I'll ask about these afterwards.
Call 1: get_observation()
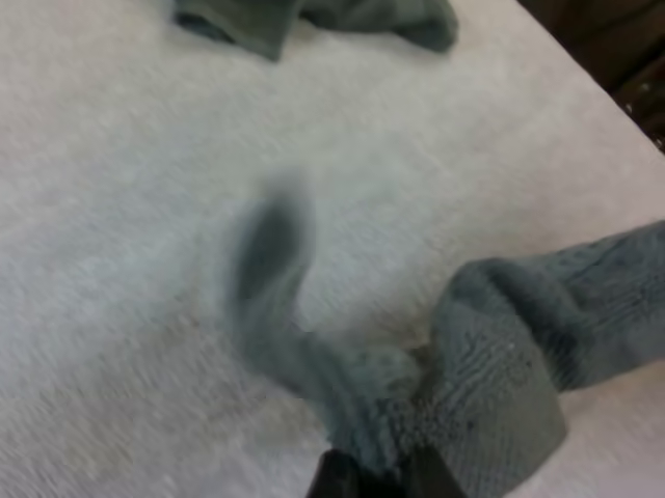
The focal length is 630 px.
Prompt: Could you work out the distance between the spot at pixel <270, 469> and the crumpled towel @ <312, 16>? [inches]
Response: About 10in.

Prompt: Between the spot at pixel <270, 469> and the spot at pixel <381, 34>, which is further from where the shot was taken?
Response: The spot at pixel <381, 34>.

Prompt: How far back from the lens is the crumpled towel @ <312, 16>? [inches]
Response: About 15in.

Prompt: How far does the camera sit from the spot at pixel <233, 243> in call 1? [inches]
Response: About 13in.

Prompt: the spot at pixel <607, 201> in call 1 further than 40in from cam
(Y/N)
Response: N.

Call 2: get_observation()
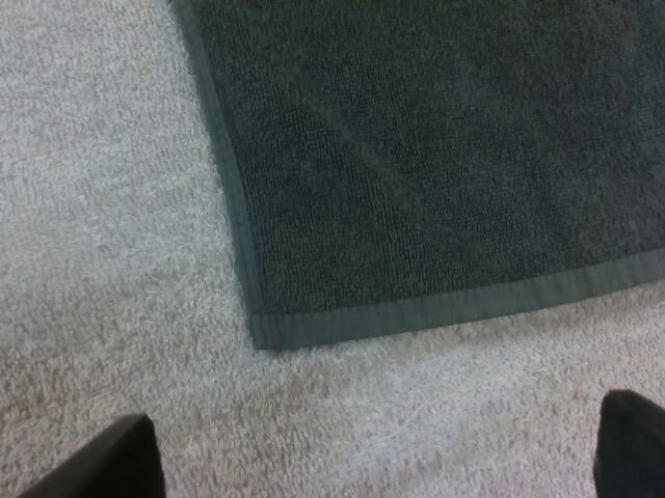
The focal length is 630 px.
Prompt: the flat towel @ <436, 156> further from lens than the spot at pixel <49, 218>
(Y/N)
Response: Y.

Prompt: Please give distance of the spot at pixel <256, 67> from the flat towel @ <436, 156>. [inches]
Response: About 3in.

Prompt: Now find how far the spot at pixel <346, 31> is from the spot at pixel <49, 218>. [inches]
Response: About 5in.

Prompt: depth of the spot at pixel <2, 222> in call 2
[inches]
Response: About 8in.

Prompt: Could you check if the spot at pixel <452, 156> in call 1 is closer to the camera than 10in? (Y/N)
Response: N.

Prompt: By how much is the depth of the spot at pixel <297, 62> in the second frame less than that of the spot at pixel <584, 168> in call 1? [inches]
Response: 7in.

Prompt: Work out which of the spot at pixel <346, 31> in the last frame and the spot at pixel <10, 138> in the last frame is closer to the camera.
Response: The spot at pixel <10, 138> in the last frame.

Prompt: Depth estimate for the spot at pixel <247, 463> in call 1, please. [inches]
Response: About 12in.

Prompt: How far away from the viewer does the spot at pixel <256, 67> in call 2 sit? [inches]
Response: About 9in.

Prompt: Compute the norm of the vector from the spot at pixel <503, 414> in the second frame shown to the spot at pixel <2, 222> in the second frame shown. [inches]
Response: About 7in.

